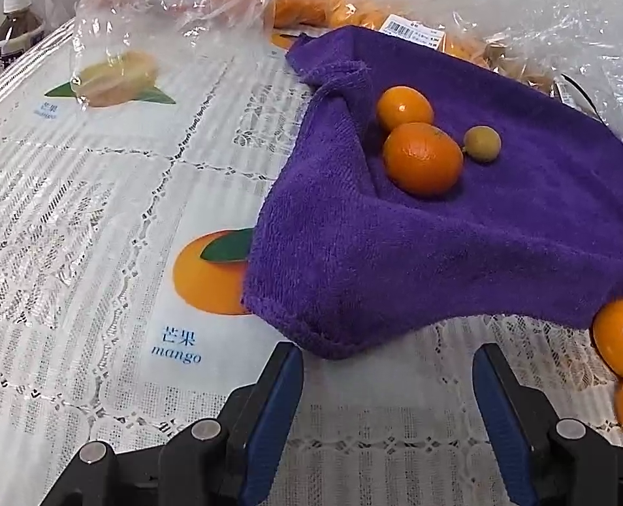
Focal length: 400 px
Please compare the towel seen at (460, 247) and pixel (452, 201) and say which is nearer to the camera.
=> The towel seen at (460, 247)
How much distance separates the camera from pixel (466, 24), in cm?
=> Approximately 34.5 cm
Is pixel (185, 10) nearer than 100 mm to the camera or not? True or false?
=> False
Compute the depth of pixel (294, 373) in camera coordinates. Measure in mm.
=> Approximately 106 mm
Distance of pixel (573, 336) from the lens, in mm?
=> Approximately 165 mm
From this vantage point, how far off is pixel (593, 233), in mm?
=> Approximately 221 mm
